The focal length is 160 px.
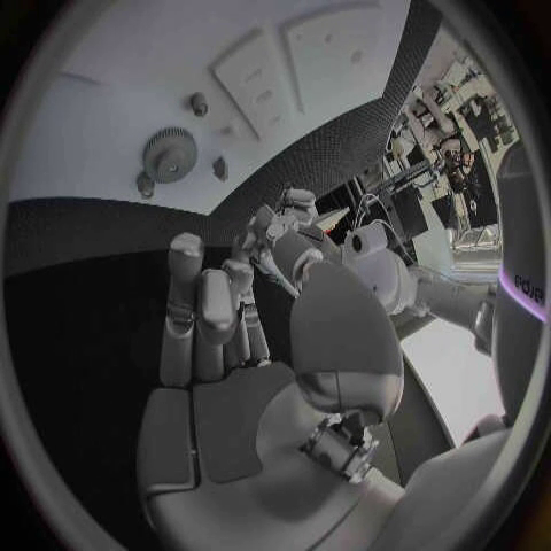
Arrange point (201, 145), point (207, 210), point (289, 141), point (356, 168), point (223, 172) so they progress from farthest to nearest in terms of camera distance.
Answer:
point (356, 168)
point (207, 210)
point (289, 141)
point (223, 172)
point (201, 145)

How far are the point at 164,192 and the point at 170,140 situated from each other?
0.269 ft

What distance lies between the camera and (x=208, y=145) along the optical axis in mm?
152

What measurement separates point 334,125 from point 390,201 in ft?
3.547

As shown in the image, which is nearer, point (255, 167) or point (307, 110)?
point (307, 110)

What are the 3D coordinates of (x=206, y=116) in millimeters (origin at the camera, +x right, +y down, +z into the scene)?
(-65, -128, 117)

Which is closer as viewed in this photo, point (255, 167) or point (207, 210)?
point (255, 167)

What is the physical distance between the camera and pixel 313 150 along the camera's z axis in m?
0.272

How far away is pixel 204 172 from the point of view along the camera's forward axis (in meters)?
0.192

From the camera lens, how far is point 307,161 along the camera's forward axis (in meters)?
0.300

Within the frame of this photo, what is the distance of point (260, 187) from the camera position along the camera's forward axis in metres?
0.323

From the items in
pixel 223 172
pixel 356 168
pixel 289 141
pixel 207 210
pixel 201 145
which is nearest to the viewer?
pixel 201 145

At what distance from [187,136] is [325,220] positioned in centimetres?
139.1

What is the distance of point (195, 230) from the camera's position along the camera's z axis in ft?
1.114

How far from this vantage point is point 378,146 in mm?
335

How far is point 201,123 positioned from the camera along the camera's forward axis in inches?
4.78

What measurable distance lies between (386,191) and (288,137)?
3.785ft

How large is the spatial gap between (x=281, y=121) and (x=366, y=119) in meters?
0.202

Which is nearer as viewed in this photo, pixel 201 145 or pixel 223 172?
pixel 201 145

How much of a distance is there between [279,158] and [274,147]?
1.52 inches

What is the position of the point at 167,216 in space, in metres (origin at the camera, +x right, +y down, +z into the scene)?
(-0.182, -0.082, 0.229)

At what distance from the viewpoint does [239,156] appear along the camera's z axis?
0.656 ft

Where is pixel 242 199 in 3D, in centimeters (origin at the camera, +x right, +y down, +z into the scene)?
(-6.3, -13.7, 33.2)
